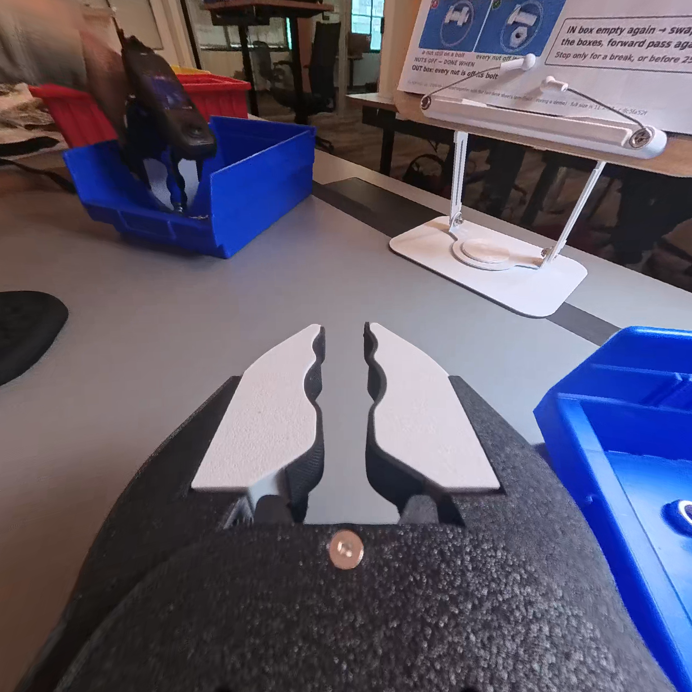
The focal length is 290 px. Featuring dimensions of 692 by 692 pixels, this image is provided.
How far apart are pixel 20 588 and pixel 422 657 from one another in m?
0.227

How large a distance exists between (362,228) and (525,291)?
25.0cm

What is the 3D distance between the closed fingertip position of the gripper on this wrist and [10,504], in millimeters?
233

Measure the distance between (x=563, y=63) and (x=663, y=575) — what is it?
1.143ft

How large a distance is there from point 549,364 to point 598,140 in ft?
0.590

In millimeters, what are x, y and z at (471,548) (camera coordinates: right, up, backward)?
(21, -35, -50)

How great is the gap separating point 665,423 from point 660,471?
0.042 meters

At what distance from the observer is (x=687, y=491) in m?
0.191

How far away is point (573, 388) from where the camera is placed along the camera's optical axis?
0.584 ft

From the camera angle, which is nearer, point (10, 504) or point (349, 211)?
point (10, 504)

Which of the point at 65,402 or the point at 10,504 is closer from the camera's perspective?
the point at 10,504

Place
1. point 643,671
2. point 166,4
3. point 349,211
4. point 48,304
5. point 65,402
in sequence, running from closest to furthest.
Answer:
point 643,671 → point 65,402 → point 48,304 → point 349,211 → point 166,4

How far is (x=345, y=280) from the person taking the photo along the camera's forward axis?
354 mm

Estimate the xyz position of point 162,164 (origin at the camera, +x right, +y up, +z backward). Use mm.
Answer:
(-244, 241, -386)

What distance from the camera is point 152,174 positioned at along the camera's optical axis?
38.5 cm

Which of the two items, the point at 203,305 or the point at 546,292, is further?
the point at 546,292

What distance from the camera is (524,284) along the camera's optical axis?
1.150ft

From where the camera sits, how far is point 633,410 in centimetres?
18.1

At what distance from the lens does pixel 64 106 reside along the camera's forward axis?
0.552m

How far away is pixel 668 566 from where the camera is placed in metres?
0.163

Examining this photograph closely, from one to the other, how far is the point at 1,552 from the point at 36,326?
0.614ft

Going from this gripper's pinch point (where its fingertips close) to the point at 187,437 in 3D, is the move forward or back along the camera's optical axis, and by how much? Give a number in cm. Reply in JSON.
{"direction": "back", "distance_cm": 7.0}

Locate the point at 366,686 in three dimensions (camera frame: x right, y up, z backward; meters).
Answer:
(0.003, -0.043, -0.037)

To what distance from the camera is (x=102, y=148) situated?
38.4 centimetres

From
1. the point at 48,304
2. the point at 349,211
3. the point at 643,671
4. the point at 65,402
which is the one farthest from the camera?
the point at 349,211

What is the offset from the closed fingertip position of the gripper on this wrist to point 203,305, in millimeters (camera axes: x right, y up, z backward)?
(-155, 36, -171)

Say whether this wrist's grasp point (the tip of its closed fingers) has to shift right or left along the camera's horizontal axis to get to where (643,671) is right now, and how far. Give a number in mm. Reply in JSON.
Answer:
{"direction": "right", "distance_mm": 42}
